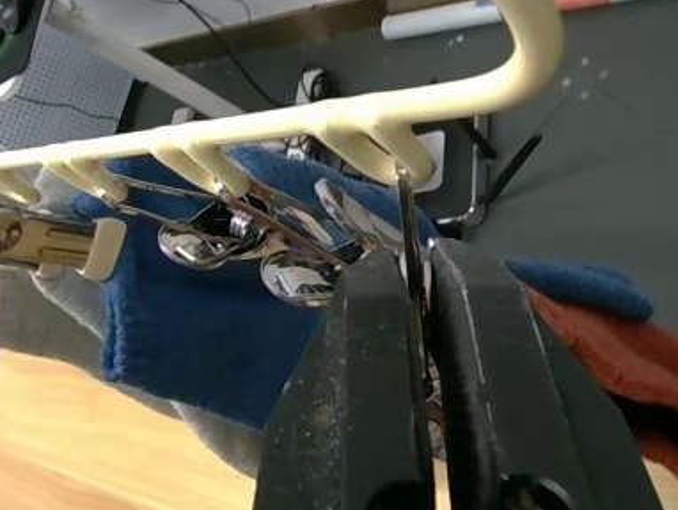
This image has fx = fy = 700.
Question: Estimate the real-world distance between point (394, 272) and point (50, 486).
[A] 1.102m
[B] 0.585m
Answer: B

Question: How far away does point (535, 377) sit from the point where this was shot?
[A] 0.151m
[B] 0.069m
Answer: B

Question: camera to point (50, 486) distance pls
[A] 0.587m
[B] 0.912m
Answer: A

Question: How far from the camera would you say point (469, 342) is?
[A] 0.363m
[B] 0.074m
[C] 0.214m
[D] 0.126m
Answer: B

